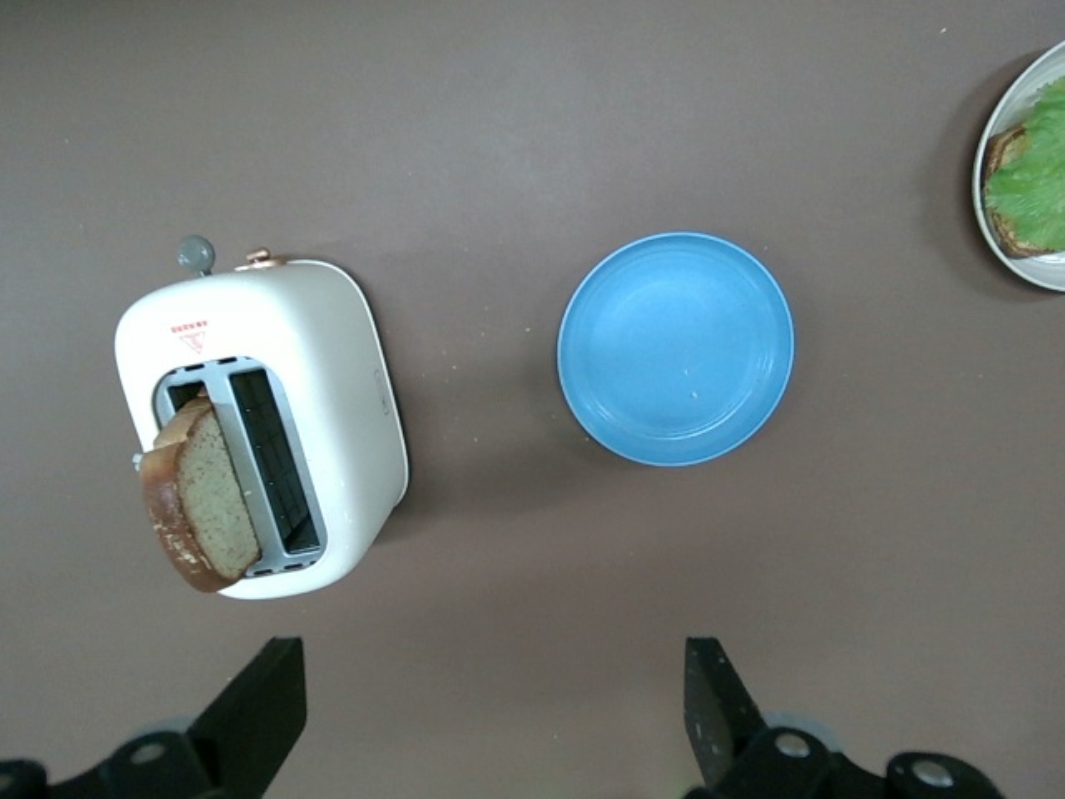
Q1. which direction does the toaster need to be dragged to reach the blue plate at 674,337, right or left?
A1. right

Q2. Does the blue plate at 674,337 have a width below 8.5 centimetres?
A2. no

